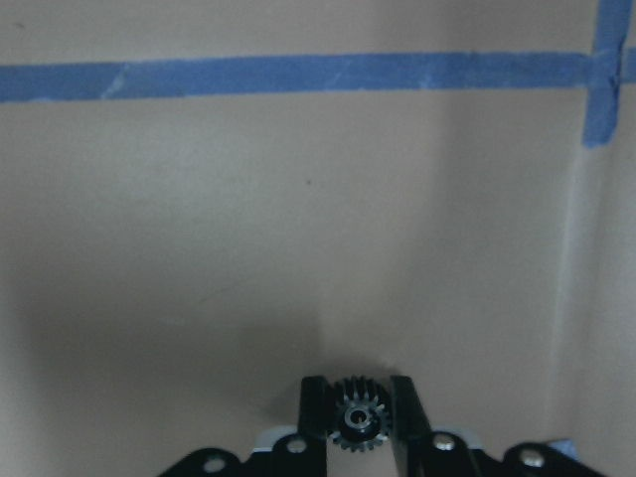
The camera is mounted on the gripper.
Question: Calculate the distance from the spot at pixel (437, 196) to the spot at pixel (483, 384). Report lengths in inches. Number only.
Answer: 2.6

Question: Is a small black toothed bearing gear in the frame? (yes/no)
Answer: yes

